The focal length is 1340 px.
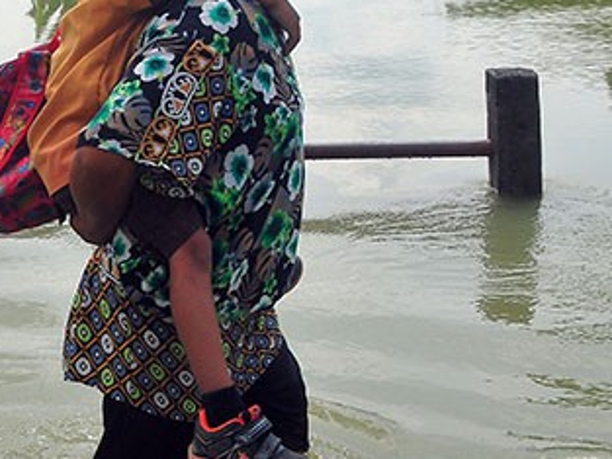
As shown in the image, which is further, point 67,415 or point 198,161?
point 67,415

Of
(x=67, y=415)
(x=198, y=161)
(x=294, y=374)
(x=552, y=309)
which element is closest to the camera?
(x=198, y=161)

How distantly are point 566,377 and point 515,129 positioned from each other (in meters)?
2.04

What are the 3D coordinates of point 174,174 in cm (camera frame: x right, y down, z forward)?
(-23, -10, 239)

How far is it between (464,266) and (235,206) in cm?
273

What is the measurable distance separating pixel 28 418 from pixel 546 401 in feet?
4.81

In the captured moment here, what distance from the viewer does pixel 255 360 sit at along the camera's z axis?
2.83m

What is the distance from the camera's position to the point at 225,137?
2455 mm

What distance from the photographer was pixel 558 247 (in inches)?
212

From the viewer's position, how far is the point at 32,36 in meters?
13.2

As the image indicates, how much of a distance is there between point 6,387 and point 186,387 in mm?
1492

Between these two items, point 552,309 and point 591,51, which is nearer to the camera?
point 552,309

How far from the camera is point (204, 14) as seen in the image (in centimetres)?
242

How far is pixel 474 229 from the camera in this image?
5.67 m

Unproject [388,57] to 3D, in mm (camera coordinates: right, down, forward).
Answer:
(625, -1319, 10336)

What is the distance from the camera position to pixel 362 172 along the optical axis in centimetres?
675

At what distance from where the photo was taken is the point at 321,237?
5676 millimetres

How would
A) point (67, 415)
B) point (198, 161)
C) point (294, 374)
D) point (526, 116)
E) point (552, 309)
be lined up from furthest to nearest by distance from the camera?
point (526, 116) → point (552, 309) → point (67, 415) → point (294, 374) → point (198, 161)

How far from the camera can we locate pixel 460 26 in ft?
38.2

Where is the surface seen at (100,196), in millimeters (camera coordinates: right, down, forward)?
(-377, -61, 2445)

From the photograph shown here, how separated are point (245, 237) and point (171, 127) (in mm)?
352

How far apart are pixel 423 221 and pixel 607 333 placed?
60.1 inches
